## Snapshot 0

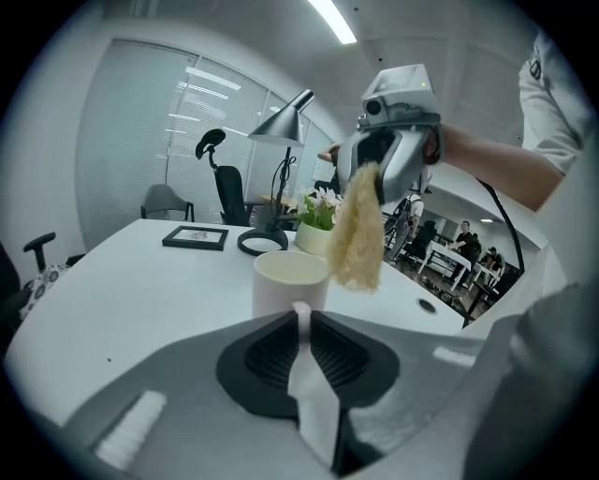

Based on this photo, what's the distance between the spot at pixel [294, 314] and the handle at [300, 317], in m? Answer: 0.007
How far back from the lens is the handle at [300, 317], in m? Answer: 0.104
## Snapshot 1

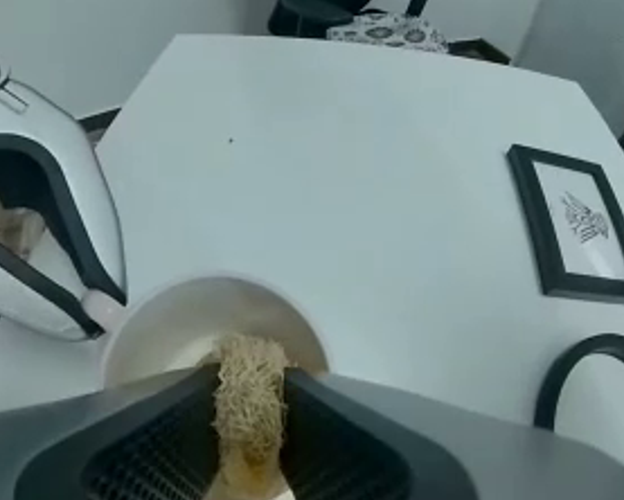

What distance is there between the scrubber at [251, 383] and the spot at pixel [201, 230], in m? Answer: 0.166
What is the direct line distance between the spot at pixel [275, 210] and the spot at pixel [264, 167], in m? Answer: 0.046
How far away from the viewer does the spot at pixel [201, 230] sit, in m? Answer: 0.245
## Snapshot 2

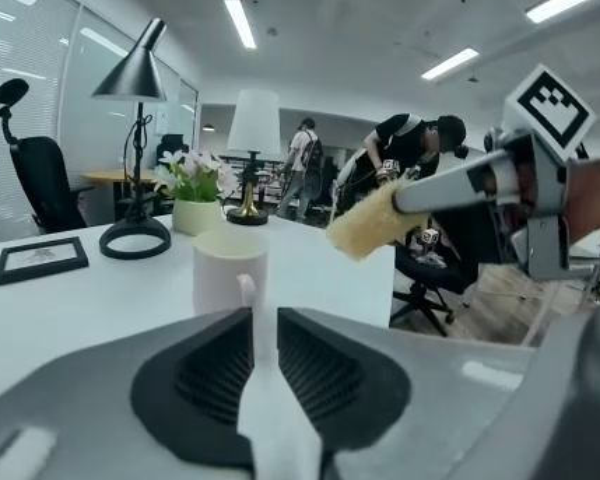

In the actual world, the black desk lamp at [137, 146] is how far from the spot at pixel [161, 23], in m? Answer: 0.319
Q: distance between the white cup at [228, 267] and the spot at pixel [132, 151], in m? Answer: 2.876
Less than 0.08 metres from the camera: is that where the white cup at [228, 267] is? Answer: Nope
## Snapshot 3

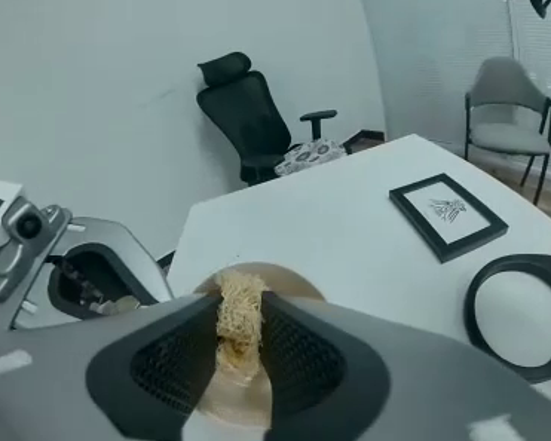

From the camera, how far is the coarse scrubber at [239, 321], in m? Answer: 0.103
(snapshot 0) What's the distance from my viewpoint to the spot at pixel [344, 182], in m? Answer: 0.115
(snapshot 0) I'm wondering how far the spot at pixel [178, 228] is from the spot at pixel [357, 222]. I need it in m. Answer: 0.451
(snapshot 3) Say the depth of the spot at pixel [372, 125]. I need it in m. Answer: 1.948
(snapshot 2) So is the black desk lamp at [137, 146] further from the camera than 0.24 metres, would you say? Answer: Yep
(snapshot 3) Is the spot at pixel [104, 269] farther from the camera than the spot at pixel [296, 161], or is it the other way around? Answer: spot at pixel [296, 161]
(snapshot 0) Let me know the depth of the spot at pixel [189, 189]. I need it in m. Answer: 1.401
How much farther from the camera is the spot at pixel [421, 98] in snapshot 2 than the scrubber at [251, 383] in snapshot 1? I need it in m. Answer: 3.496
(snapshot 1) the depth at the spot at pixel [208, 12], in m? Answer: 1.074
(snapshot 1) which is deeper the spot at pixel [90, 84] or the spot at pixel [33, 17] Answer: spot at pixel [90, 84]
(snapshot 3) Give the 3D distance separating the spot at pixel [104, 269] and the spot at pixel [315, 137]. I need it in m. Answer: 1.401
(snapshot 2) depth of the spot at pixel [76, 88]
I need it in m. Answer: 0.927
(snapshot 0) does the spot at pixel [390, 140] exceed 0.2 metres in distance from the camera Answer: Nope
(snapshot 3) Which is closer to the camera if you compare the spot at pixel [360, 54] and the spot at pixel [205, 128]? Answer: spot at pixel [205, 128]
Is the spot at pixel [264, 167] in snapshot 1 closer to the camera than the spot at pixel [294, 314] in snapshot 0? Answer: Nope
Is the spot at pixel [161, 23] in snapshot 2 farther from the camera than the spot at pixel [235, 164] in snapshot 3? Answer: Nope
